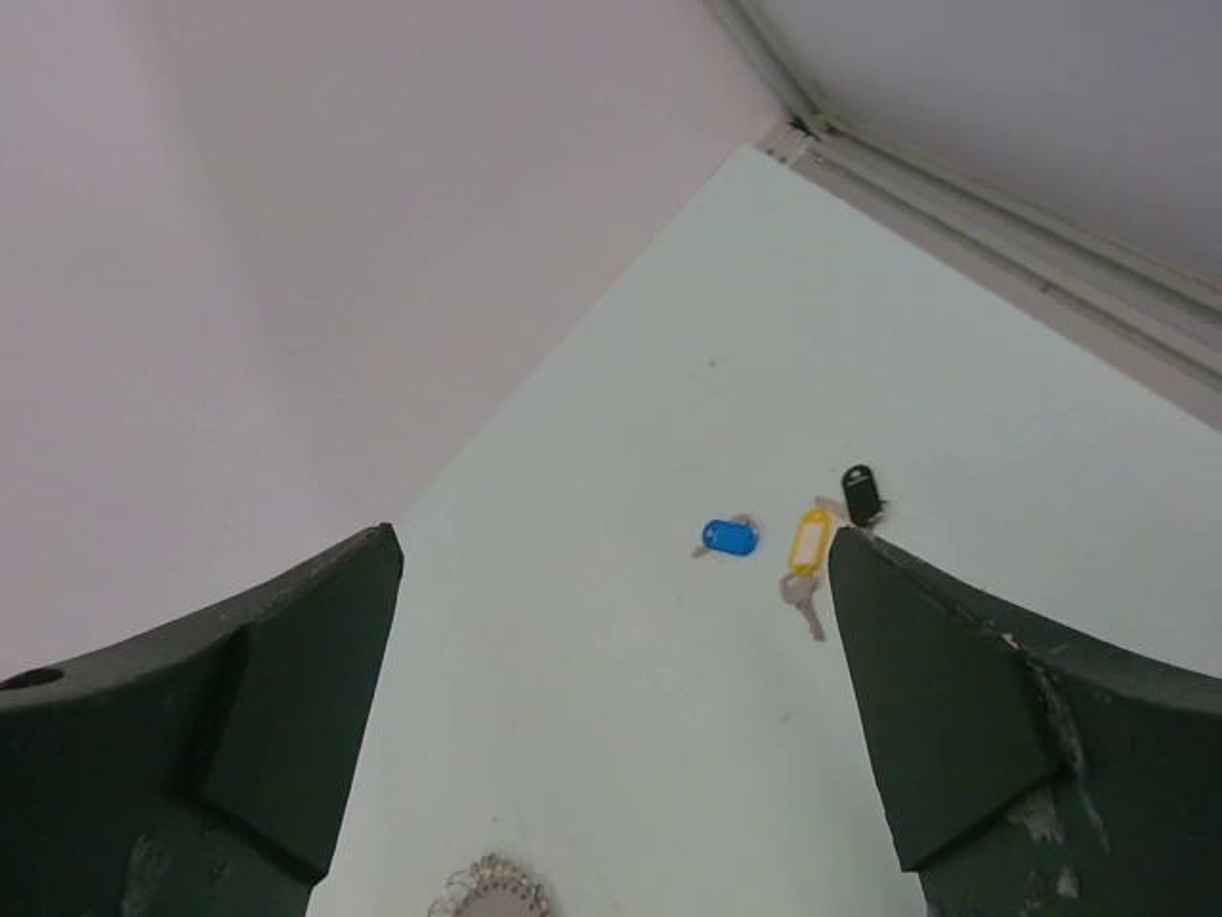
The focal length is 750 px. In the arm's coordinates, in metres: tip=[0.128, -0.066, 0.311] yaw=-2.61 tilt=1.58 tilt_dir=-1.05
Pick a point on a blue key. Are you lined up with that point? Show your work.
Blue key: at (728, 537)
Spot straight below the gripper: (1111, 828)
Gap right in the image ≈ -0.165 m
Gap up in the image ≈ 0.217 m
Image right, in the arm's axes = (cos(yaw), sin(yaw)) = (cos(-2.61), sin(-2.61)) = (-0.862, -0.507)
Image up, in the arm's axes = (-sin(yaw), cos(yaw)) = (0.507, -0.862)
Move = gap right · image right + gap up · image up = -0.165 · (-0.862, -0.507) + 0.217 · (0.507, -0.862) = (0.252, -0.103) m
Target = tip + move = (0.128, -0.066) + (0.252, -0.103) = (0.380, -0.169) m
Length of the move = √(0.252² + (-0.103)²) = 0.272 m
Lined up (within 0.02 m)? 0.272 ≥ 0.02, so no
